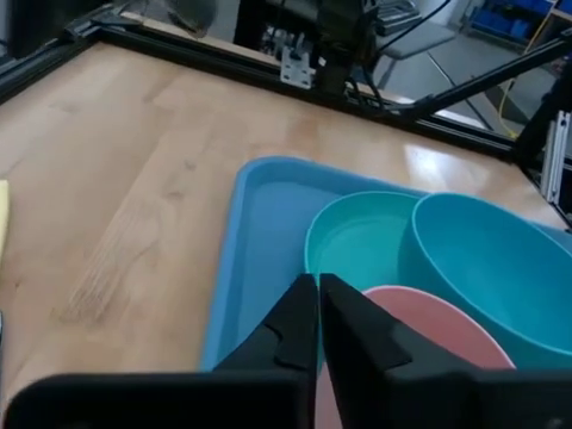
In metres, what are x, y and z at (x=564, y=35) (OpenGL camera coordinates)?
(0.412, 0.265, -0.578)

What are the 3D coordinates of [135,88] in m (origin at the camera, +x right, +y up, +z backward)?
(-0.198, 0.165, -0.503)

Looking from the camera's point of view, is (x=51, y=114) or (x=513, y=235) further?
(x=51, y=114)

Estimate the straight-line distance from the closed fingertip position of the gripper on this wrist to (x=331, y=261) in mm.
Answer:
229

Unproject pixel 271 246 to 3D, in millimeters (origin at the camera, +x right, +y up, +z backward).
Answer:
(-13, -28, -345)

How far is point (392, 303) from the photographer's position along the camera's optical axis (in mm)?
183

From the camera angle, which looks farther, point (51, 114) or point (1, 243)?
point (51, 114)

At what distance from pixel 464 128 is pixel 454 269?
1.518 ft

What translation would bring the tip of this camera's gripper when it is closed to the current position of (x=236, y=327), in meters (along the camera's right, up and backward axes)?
(-0.042, -0.058, -0.158)

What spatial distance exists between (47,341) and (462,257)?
31.8 centimetres

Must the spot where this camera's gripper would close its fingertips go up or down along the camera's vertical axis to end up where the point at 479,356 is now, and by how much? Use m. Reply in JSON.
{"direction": "down", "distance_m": 0.044}

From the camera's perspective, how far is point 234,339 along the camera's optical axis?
0.26 meters

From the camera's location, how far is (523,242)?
32.3cm

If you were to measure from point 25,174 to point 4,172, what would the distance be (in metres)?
0.02

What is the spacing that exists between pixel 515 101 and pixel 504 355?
492.8 centimetres

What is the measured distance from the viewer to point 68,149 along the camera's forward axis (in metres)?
0.37

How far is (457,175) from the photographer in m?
0.58

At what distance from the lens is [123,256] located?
289 mm

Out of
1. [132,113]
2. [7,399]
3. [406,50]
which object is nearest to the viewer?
[7,399]

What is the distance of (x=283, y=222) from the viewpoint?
374 mm

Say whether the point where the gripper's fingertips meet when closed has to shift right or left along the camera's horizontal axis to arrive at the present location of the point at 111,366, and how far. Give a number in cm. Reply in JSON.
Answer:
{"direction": "left", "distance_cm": 11.1}

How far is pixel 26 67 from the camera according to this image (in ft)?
1.42

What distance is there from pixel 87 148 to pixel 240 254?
0.20 m

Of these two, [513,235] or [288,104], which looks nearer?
[513,235]

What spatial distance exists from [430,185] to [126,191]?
0.39m

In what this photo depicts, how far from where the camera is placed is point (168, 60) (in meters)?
0.60

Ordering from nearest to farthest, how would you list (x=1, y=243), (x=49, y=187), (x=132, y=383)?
(x=132, y=383) < (x=1, y=243) < (x=49, y=187)
